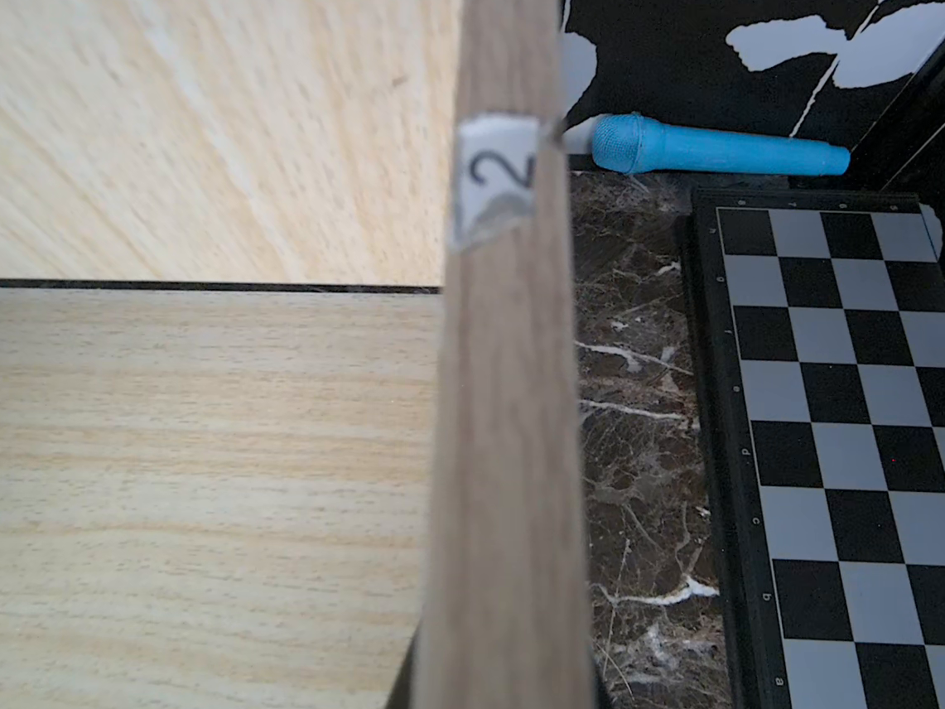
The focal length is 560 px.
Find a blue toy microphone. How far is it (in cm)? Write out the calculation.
Location: (634, 142)
Opposite edges: (592, 143), (833, 145)
Apparent size = sqrt((833 - 592)^2 + (145 - 143)^2) = 241 px
Physical size ≈ 21.9 cm
Depth = focal length * physical size / apparent size = 560 * 21.9 / 241 = 50.9 cm
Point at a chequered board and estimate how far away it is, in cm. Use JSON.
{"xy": [916, 653], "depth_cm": 31.4}
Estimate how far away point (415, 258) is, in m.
0.137
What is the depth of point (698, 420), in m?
0.410
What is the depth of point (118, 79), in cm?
9.2
